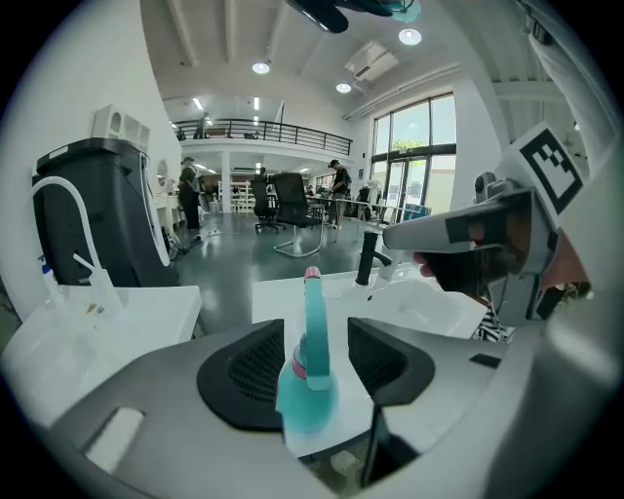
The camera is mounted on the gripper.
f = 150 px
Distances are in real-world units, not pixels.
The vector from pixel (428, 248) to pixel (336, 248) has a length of 84.4in.
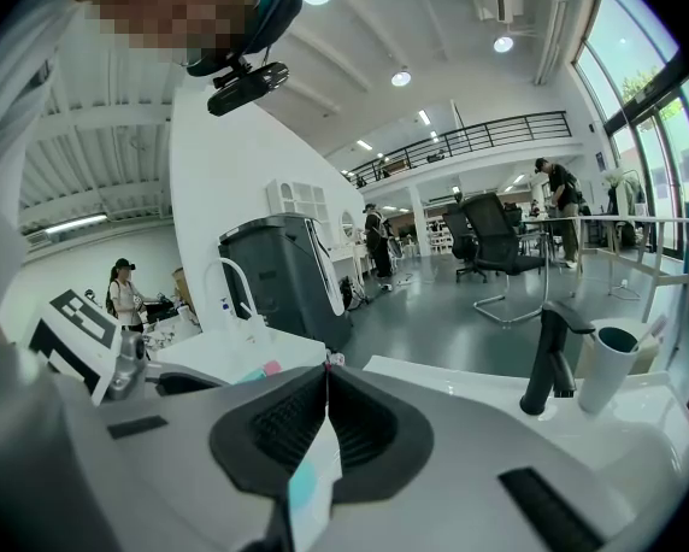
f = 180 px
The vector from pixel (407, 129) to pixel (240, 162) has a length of 242.6in.
